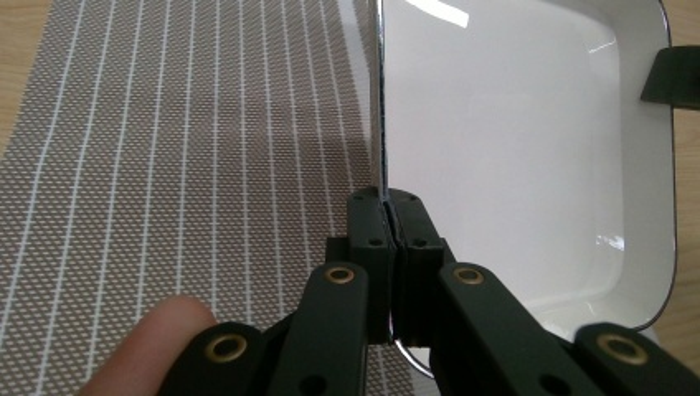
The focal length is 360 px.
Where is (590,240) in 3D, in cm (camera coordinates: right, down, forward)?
(11.7, 2.0, 17.3)

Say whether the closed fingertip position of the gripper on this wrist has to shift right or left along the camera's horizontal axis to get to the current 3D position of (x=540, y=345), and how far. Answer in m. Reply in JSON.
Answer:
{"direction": "right", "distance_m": 0.019}

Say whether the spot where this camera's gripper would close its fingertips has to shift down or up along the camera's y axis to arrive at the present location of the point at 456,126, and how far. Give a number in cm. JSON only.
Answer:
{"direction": "up", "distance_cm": 3.9}

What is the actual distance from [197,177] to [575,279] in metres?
0.180

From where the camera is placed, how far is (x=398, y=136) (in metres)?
0.139

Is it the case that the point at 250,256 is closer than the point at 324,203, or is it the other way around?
the point at 250,256

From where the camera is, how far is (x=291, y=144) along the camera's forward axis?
0.582 feet

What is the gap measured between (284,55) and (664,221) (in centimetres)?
20.9

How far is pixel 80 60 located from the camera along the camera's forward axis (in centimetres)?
16.3

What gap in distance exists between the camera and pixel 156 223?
14.2 centimetres

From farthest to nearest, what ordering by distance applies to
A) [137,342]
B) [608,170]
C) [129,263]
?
[608,170], [129,263], [137,342]

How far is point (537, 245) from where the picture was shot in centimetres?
16.4

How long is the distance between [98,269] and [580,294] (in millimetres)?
204

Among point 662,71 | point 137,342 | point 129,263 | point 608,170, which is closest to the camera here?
point 137,342

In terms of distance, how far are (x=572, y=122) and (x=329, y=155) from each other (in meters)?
0.120

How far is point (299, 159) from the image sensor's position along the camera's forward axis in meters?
0.175

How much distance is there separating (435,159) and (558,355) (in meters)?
0.104

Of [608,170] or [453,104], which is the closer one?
[453,104]

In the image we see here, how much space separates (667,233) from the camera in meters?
0.165

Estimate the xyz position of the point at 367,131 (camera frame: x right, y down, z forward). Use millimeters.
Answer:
(9, -37, 196)

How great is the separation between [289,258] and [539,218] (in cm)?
11.5

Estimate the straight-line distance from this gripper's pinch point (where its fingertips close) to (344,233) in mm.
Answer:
54

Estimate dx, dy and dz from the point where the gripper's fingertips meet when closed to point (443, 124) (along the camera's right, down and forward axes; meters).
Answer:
(0.030, -0.039, 0.038)

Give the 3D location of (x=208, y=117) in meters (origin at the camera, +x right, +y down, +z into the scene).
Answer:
(-0.067, -0.038, 0.170)

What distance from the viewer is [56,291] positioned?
123 mm

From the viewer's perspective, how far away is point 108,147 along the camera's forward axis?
149 mm

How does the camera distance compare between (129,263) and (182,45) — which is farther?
(182,45)
